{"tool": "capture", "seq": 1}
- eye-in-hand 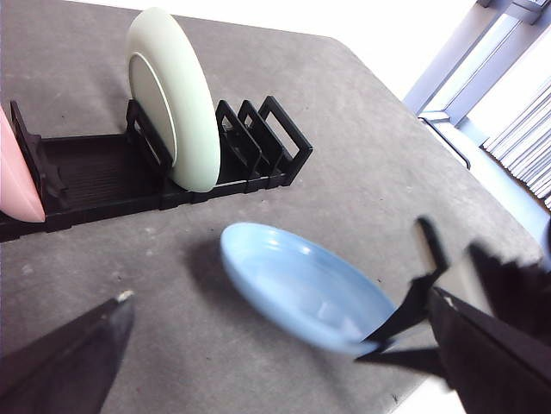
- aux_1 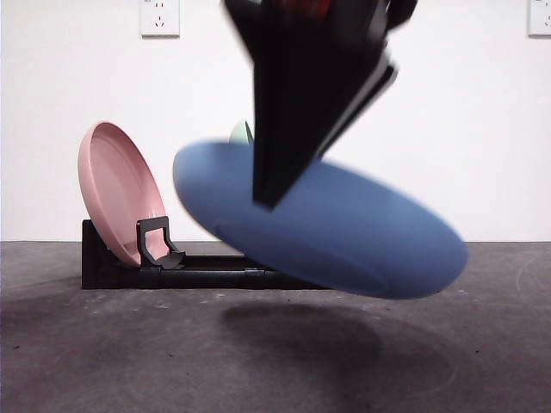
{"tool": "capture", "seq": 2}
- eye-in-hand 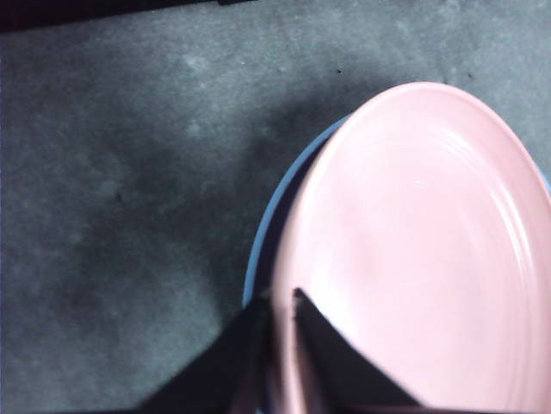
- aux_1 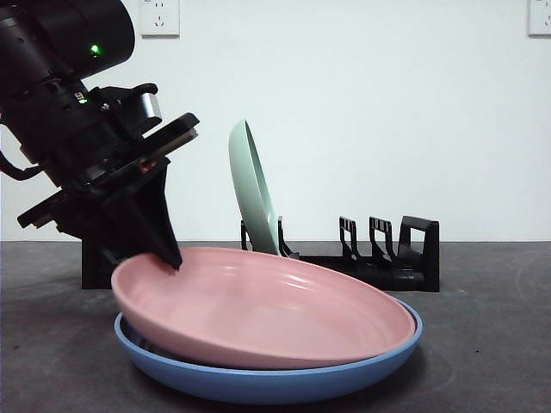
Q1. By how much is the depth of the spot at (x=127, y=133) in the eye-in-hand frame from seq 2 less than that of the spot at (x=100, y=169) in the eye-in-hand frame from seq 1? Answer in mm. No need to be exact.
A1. 304

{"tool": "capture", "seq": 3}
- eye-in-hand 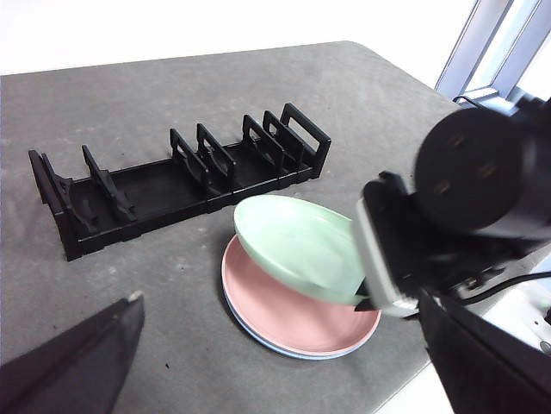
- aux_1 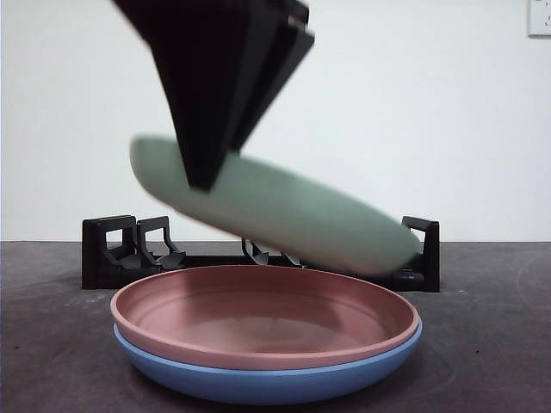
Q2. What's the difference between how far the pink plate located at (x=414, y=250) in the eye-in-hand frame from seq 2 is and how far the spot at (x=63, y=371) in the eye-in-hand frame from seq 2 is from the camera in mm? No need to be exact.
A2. 65

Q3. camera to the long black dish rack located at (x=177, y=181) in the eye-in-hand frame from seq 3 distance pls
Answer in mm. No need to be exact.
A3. 588

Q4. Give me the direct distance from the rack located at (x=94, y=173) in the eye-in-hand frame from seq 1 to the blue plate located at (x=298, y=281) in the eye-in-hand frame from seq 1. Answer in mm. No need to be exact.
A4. 268

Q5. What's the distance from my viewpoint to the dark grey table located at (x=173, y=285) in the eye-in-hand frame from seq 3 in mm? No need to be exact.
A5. 467

